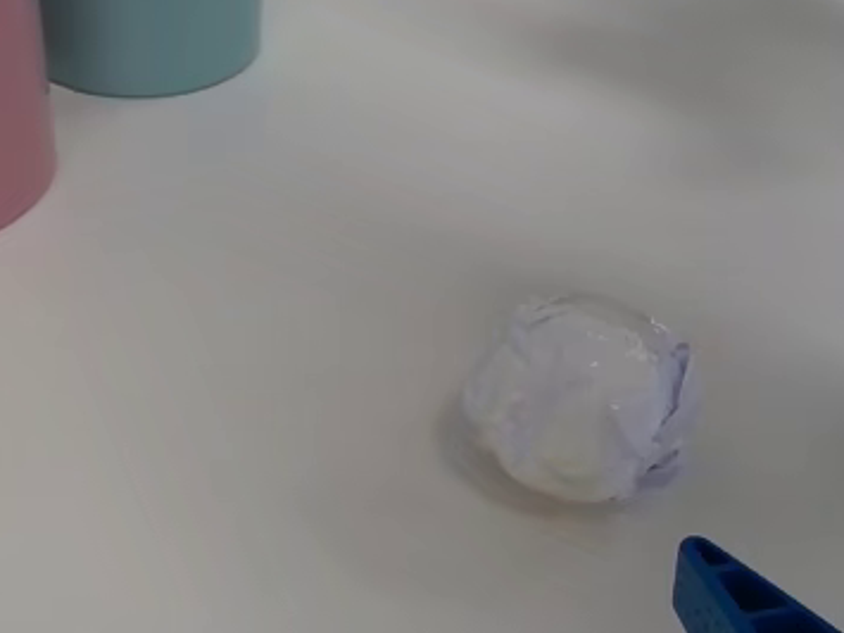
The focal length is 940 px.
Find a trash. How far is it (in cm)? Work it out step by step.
Location: (586, 398)
Edge pixels: (475, 371), (680, 432)
Size in the image = √((680 − 475)² + (432 − 371)²) = 214 px
Real size ≈ 7.2 cm
Depth = focal length × real size / size in the image = 940 × 7.2 / 214 = 31.6 cm
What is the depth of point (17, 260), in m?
0.387
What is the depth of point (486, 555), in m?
0.316
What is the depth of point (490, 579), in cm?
31.0
